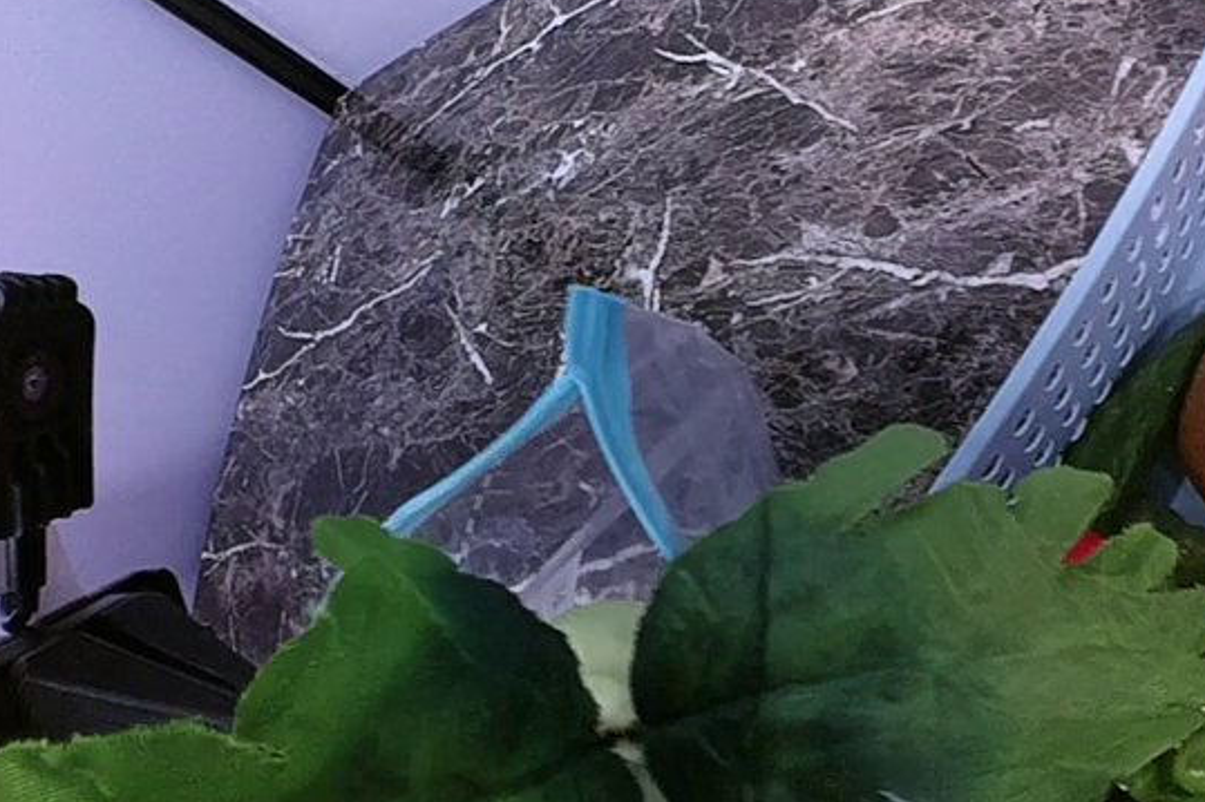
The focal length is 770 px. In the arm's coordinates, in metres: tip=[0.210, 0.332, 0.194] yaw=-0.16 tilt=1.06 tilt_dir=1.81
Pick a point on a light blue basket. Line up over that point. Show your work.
Light blue basket: pixel (1190, 235)
Going straight down, the gripper lands at: (648, 731)
Offset right in the picture ≈ 0.112 m
Offset up in the picture ≈ 0.132 m
Picture right, in the arm's axes = (cos(yaw), sin(yaw)) = (cos(-0.16), sin(-0.16)) = (0.987, -0.159)
Picture up, in the arm's axes = (-sin(yaw), cos(yaw)) = (0.159, 0.987)
Move = offset right · picture right + offset up · picture up = 0.112 · (0.987, -0.159) + 0.132 · (0.159, 0.987) = (0.132, 0.112) m
Target = tip + move = (0.210, 0.332) + (0.132, 0.112) = (0.342, 0.444) m
Length of the move = √(0.132² + 0.112²) = 0.173 m
Lined up before the move (within 0.02 m)? 0.173 ≥ 0.02, so no
